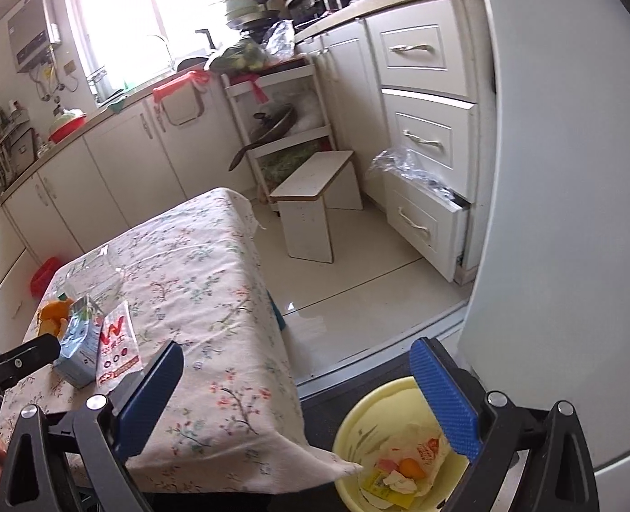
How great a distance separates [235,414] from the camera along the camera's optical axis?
0.17m

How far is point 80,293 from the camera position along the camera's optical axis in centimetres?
35.7

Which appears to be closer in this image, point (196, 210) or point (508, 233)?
point (508, 233)

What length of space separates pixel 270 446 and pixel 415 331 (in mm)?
594

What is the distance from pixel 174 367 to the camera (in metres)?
0.10

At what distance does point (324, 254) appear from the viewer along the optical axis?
3.070ft

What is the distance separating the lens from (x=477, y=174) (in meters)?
0.50

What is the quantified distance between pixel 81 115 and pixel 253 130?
3.496ft

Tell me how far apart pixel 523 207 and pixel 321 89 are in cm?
100.5

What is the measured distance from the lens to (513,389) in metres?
0.34

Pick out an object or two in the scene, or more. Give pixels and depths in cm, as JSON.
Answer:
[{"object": "yellow bin", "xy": [358, 429], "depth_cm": 34.3}]

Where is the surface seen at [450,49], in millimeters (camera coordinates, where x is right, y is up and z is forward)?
(256, 382, 366)

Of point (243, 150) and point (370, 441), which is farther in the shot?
point (243, 150)

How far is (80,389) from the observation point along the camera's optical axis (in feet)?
0.69

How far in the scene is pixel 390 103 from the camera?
0.66 metres

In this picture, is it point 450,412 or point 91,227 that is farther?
point 91,227

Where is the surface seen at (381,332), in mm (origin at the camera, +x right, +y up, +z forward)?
(174, -198, 699)

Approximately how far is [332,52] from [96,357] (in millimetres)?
1045
